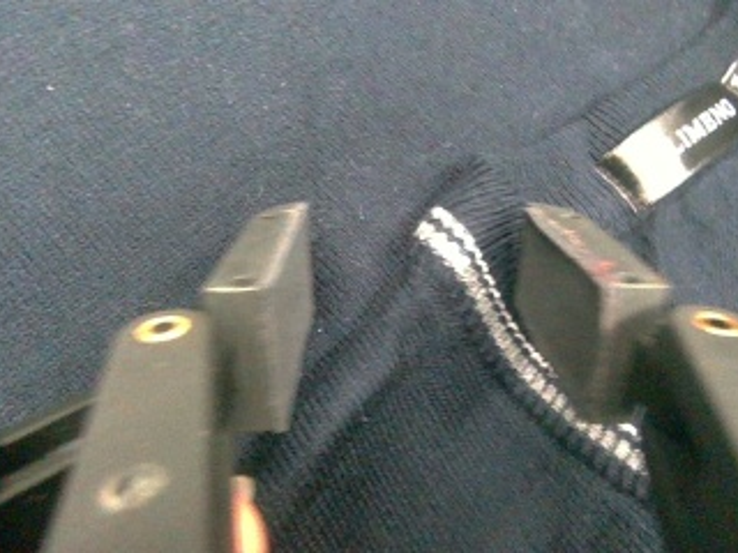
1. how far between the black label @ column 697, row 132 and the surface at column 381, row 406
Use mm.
around 106 mm
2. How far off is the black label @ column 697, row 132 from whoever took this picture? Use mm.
around 122 mm
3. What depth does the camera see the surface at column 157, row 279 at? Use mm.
around 92 mm
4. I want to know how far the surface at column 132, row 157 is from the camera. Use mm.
around 97 mm
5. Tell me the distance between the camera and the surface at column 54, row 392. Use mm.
around 85 mm
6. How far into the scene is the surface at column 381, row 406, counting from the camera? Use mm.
around 90 mm
